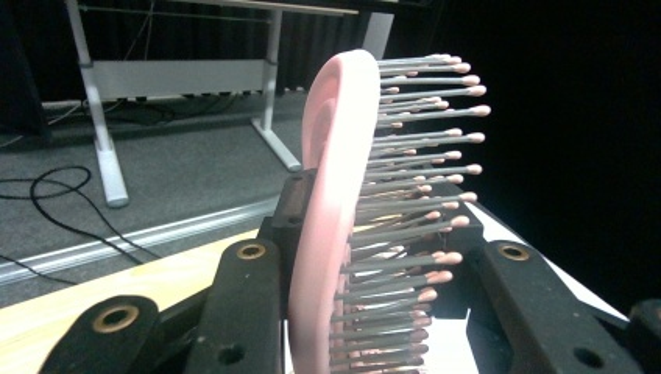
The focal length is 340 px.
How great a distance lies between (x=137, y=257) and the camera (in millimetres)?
1082

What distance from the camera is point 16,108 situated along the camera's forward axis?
1212 millimetres

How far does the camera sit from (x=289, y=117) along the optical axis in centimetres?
204.7

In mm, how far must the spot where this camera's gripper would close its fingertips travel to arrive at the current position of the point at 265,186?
1403

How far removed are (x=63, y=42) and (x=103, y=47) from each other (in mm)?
176

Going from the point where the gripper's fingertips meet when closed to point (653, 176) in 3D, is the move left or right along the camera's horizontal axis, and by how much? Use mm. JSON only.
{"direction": "right", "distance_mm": 680}

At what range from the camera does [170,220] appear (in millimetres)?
1230

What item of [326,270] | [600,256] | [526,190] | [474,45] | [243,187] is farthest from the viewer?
[243,187]

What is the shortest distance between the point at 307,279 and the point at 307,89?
2.406 meters

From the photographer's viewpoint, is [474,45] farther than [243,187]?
No

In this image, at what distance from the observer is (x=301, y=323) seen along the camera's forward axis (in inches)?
2.59

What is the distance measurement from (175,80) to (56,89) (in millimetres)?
580

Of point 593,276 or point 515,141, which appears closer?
point 593,276

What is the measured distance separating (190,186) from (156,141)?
1.259ft

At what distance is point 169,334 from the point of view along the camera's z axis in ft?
0.203

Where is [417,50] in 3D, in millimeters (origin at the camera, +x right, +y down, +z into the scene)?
(316, -500, 1232)

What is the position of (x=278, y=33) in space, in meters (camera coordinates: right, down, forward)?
(-0.228, -0.673, 1.474)

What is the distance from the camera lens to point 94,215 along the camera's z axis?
1.178 m

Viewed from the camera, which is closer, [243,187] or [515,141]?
[515,141]

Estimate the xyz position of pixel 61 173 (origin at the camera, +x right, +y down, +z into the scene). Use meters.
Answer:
(-1.048, -0.053, 1.307)

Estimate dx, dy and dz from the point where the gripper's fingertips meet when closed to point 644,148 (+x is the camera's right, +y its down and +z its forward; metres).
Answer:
(0.668, -0.091, 0.611)

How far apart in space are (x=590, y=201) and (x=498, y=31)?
1.757ft

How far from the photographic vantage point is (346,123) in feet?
0.215

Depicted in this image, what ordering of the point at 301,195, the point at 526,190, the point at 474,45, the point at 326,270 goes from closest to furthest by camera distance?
the point at 326,270 → the point at 301,195 → the point at 526,190 → the point at 474,45

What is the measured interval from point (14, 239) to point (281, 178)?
0.933 m

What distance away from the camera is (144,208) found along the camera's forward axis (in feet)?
4.107

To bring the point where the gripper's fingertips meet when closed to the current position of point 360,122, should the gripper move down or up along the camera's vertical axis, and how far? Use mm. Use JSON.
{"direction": "up", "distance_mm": 20}
